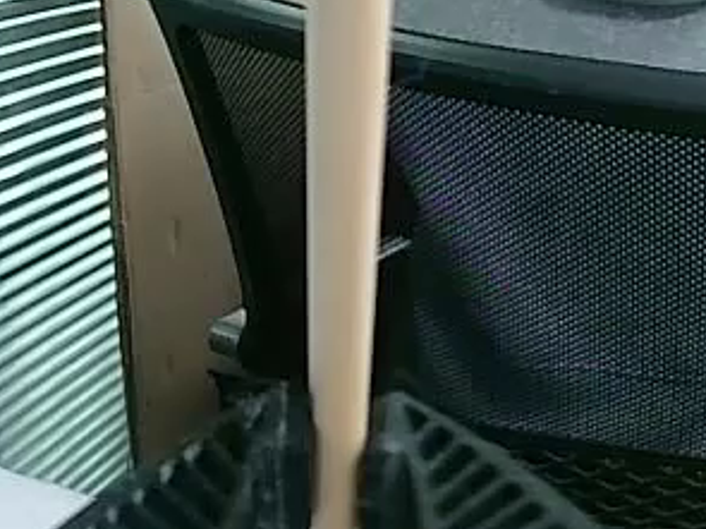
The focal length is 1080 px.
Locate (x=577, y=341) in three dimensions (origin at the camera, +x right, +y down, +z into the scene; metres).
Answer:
(0.133, 0.045, 0.634)

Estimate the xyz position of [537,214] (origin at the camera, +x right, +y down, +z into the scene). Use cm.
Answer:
(9.9, -2.7, 57.5)

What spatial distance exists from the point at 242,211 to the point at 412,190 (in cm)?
15.6

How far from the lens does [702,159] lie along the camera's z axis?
502 mm

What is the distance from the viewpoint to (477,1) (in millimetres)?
693

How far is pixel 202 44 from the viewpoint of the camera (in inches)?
23.87

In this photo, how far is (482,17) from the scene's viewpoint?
693mm

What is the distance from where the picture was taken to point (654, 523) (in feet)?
2.123

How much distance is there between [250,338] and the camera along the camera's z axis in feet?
2.547

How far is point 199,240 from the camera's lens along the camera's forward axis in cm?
112.5

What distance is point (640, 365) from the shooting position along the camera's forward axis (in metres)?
0.620

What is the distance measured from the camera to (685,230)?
0.539m

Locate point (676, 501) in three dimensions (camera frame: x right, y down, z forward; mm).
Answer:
(194, 142, 645)
